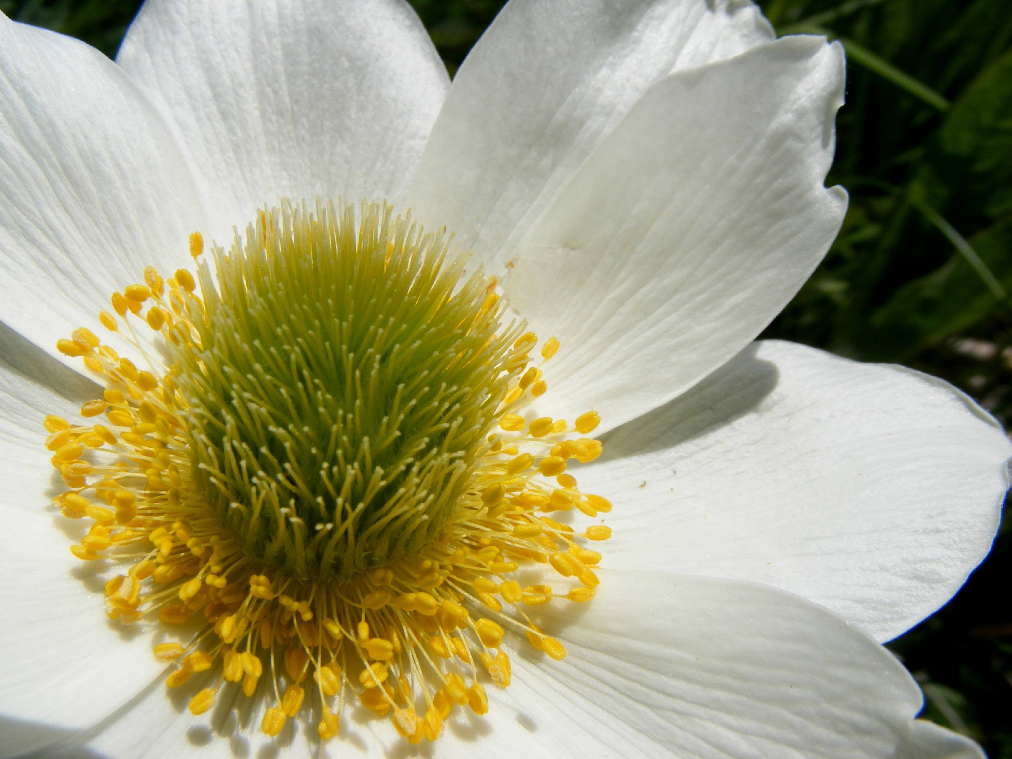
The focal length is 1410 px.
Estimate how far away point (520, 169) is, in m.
0.058
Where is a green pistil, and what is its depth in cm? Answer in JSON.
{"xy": [340, 388], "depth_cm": 5.0}
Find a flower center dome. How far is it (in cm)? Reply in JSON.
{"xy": [329, 471], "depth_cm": 5.0}
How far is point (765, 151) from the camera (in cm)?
5.4
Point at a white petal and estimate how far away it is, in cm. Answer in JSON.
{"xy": [686, 228], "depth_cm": 5.6}
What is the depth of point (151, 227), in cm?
5.6
